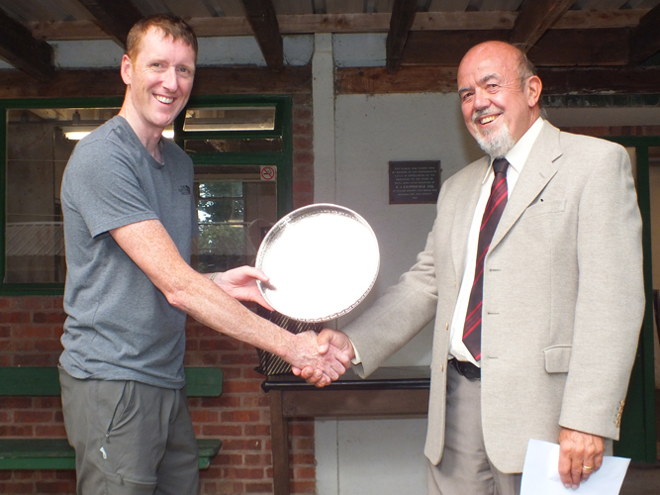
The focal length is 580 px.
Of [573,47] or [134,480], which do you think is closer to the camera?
[134,480]

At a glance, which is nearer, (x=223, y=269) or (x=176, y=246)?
(x=176, y=246)

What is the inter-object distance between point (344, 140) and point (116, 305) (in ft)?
7.48

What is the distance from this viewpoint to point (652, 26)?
10.2 ft

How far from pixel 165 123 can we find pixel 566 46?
2.63 m

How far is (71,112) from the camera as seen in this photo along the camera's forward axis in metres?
3.75

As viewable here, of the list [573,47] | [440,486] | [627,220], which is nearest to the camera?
[627,220]

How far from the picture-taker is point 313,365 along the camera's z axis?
1870mm

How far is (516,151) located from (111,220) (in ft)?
3.86

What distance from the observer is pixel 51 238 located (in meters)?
3.72

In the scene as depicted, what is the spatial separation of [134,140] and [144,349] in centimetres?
60

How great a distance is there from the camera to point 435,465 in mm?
1781

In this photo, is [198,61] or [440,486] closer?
[440,486]

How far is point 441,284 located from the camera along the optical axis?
71.6 inches

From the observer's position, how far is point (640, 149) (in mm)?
4057

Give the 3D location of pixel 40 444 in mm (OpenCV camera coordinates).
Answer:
(-1738, 1177, 3469)

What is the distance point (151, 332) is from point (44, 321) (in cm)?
239

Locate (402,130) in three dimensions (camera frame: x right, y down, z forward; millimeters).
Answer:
(450, -731, 3588)

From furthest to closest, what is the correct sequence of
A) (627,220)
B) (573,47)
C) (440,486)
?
(573,47)
(440,486)
(627,220)

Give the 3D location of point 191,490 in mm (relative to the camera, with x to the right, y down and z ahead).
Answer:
(-447, 784, 1863)

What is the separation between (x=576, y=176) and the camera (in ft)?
4.97

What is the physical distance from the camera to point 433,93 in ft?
11.8

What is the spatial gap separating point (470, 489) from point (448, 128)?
2428 millimetres
